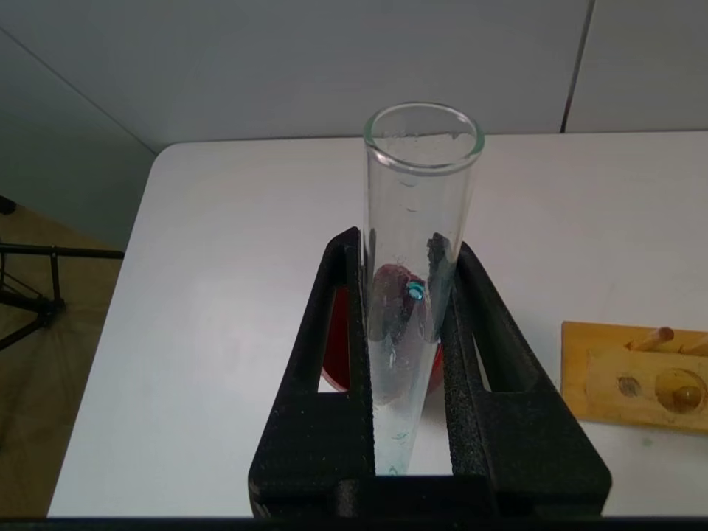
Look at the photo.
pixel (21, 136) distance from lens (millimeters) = 546
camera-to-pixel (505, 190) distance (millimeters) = 387
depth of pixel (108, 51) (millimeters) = 368
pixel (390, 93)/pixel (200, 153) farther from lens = pixel (200, 153)
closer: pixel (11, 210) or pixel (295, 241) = pixel (295, 241)
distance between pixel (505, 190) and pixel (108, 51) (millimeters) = 333
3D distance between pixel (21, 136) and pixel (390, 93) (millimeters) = 449
